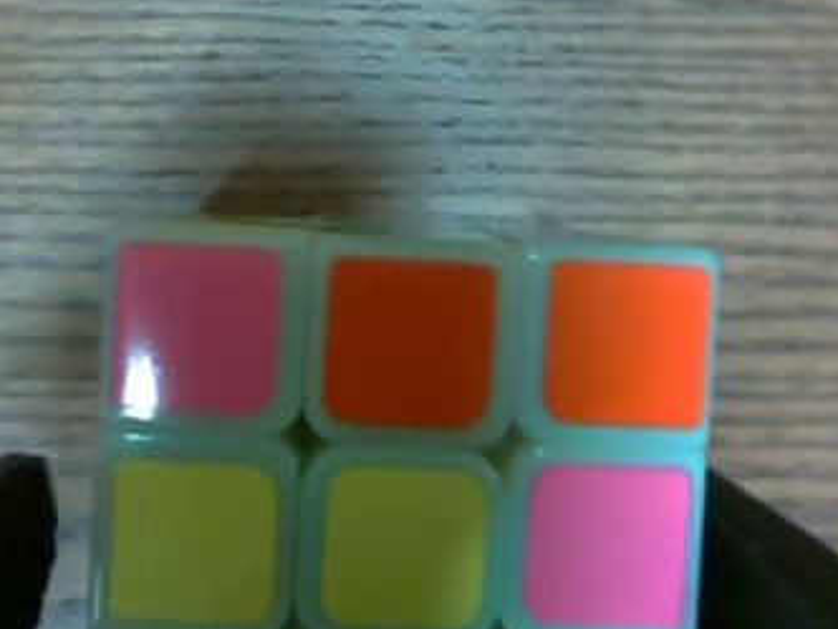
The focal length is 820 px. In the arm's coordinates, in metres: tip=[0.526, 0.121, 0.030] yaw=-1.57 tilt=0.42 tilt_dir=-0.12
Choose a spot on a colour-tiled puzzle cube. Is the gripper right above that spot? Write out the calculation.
Colour-tiled puzzle cube: at (412, 433)
Spot straight below the gripper: (332, 502)
Gap right in the image ≈ 0.006 m
Gap up in the image ≈ 0.015 m
Image right, in the arm's axes = (cos(yaw), sin(yaw)) = (cos(-1.57), sin(-1.57)) = (0.001, -1.000)
Image up, in the arm's axes = (-sin(yaw), cos(yaw)) = (1.000, 0.001)
Move = gap right × image right + gap up × image up = 0.006 × (0.001, -1.000) + 0.015 × (1.000, 0.001) = (0.015, -0.006) m
Target = tip + move = (0.526, 0.121) + (0.015, -0.006) = (0.541, 0.115) m
Distance to move = √(0.015² + (-0.006)²) = 0.016 m
Lined up (within 0.02 m)? 0.016 < 0.02, so yes
